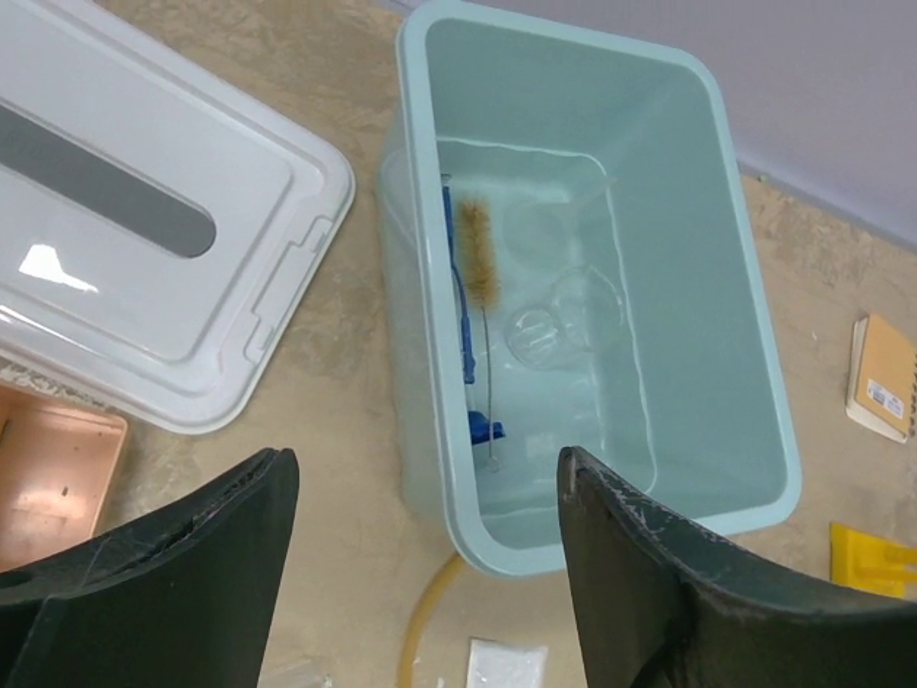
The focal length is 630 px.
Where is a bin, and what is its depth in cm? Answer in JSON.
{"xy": [562, 116], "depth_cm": 42.4}
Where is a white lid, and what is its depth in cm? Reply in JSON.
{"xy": [105, 249], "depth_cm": 35.5}
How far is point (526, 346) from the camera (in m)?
0.466
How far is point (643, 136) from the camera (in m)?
0.439
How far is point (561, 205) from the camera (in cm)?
50.2
